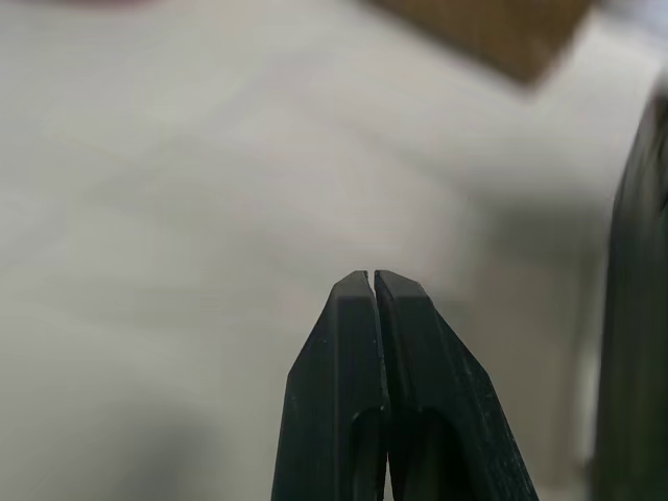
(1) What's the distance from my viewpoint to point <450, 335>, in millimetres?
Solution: 70mm
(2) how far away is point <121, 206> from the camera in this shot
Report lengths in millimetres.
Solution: 180mm
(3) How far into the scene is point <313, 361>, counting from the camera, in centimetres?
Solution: 6.6cm
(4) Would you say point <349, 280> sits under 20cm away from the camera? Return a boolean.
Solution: true
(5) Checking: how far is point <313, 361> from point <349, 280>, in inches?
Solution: 0.9in
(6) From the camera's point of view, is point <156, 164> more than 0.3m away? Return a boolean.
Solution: false
